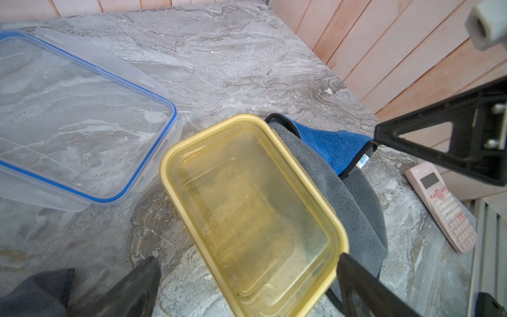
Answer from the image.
[request] Gust hitting the blue cloth at [338, 145] on its outward-facing side: would it move right or left in the photo?
[reply] left
[request] If you were aiming the camera, would you swing it left or right to put the blue-rimmed lid dead centre?
[reply] left
[request] Pulling the blue-rimmed lid toward the side edge of the photo it's closest to: left or right?
[reply] left
